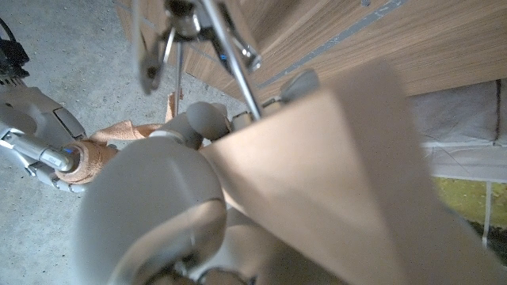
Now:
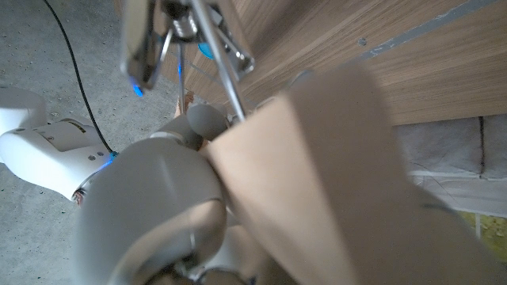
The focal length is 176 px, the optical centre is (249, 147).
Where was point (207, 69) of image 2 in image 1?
[206, 49]
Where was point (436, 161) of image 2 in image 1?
[447, 131]
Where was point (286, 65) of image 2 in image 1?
[286, 37]
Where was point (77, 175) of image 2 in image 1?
hidden
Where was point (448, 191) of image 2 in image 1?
[458, 160]
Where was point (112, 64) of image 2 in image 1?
[112, 51]
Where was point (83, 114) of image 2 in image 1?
[89, 102]
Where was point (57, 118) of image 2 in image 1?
[65, 107]
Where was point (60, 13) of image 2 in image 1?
[57, 0]
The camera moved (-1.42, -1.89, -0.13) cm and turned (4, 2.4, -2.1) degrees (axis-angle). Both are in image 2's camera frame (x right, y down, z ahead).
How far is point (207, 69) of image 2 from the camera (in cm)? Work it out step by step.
In image 1: (206, 49)
Lens distortion: small, but non-square pixels can throw off triangulation
Depth ≈ 57.2 cm
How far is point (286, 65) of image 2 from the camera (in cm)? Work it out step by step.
In image 1: (286, 37)
Lens distortion: small, but non-square pixels can throw off triangulation
Depth ≈ 42.6 cm
